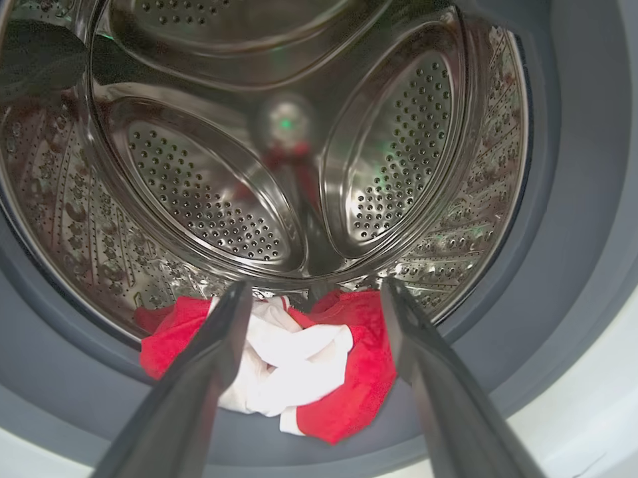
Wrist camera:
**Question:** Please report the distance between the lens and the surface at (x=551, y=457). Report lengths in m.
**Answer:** I'd estimate 0.17 m.

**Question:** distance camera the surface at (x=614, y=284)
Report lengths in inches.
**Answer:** The surface at (x=614, y=284) sits about 4 in away.

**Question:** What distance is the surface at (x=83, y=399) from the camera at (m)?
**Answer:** Around 0.17 m.

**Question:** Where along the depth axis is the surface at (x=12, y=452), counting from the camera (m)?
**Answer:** It's roughly 0.14 m from the lens.

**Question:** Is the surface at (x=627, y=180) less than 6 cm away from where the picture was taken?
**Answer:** No

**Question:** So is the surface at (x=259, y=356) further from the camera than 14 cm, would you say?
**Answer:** Yes

